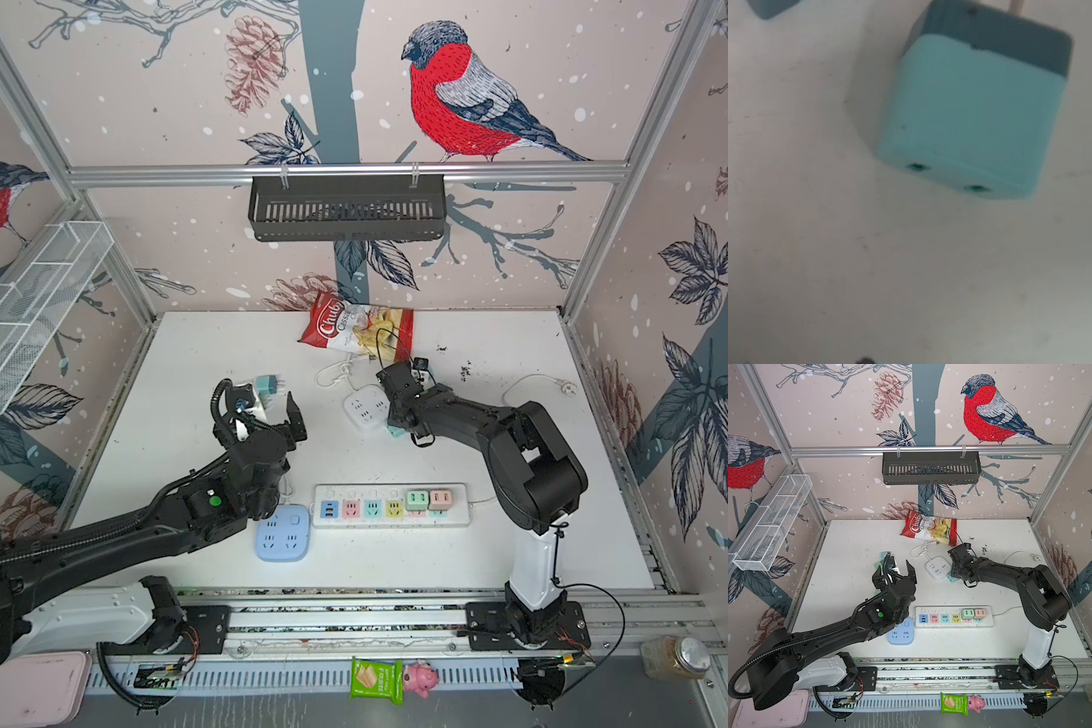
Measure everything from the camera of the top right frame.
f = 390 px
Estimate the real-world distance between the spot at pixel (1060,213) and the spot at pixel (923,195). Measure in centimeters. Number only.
4.4

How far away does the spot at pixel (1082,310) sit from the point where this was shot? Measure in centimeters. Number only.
15.0

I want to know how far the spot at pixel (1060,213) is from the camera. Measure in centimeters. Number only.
15.0

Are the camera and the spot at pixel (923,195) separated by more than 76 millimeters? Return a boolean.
True

